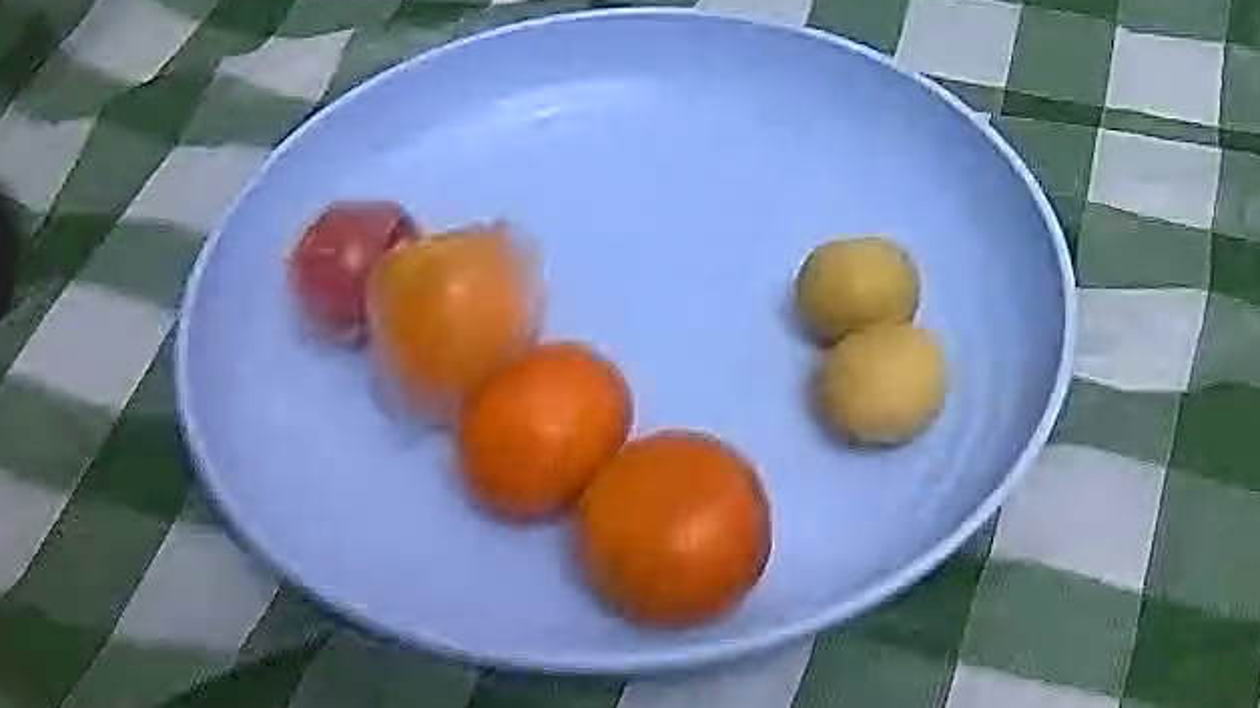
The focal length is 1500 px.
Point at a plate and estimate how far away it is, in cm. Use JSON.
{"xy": [671, 159], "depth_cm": 38.2}
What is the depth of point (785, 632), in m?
0.270
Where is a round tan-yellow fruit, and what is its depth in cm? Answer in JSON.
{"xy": [881, 386], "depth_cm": 31.3}
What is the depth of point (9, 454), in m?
0.329
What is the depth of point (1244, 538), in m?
0.306
